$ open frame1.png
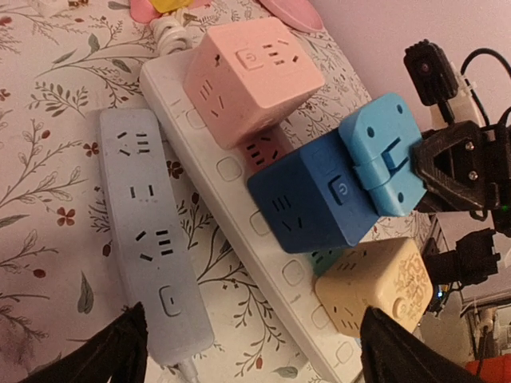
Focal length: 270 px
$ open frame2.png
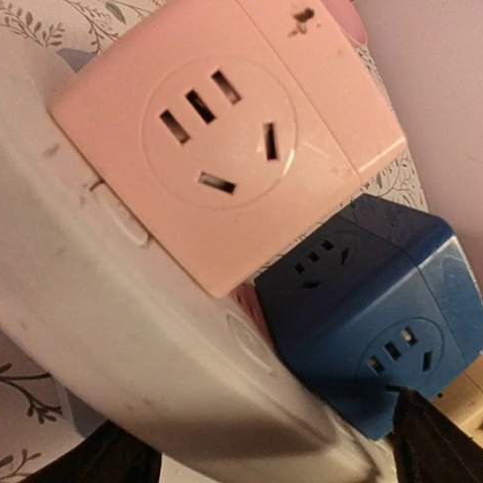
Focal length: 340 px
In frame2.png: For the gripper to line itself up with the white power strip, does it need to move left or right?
left
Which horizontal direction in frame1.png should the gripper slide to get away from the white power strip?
right
